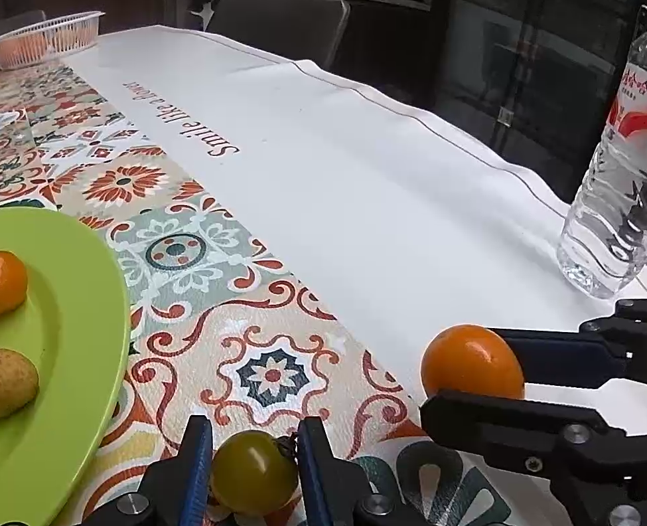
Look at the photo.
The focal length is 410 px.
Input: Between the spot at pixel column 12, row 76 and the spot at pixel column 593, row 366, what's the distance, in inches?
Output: approximately 34.6 inches
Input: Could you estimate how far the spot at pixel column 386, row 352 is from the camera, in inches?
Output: approximately 6.9 inches
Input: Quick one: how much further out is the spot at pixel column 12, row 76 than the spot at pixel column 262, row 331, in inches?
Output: approximately 14.6 inches
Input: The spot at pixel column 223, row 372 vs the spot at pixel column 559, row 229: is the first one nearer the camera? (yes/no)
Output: yes
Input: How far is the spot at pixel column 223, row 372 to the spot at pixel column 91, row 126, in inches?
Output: approximately 12.2 inches
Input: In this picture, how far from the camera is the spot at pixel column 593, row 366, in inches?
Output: approximately 4.4 inches
